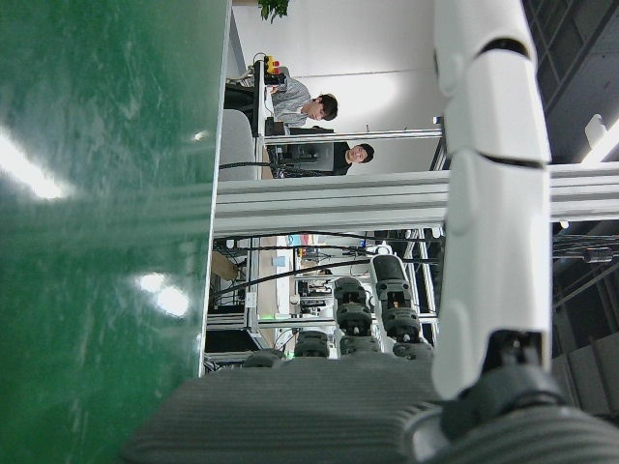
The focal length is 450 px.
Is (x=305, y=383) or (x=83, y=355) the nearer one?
(x=305, y=383)

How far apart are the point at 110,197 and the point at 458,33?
143mm

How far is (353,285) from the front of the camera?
227mm

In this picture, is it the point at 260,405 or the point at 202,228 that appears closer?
the point at 260,405

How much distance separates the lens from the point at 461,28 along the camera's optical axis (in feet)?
0.23

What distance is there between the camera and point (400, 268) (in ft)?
0.79

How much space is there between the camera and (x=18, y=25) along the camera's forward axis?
0.12 m

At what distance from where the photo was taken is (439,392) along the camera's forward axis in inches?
2.96

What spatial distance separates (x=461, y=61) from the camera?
7.0 cm

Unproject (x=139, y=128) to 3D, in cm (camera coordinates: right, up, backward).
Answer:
(-7.8, 4.9, -20.5)

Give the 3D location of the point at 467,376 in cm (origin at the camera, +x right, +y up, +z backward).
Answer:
(2.4, -2.1, -6.8)

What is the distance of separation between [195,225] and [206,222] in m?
0.03

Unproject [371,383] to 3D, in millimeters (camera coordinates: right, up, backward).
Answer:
(16, -40, -120)

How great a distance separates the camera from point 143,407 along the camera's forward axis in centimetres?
20.1

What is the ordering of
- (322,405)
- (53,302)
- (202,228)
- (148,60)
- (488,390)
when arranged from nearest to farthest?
(488,390) < (322,405) < (53,302) < (148,60) < (202,228)

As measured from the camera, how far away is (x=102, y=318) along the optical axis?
6.39 inches

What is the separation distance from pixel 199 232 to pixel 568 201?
405mm

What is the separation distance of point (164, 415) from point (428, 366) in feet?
0.23

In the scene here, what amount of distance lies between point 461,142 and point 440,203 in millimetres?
443

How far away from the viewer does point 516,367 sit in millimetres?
64

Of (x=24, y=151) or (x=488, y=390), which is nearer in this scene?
(x=488, y=390)

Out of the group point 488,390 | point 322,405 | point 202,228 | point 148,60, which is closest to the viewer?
point 488,390

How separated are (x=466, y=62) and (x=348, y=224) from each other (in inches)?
15.99
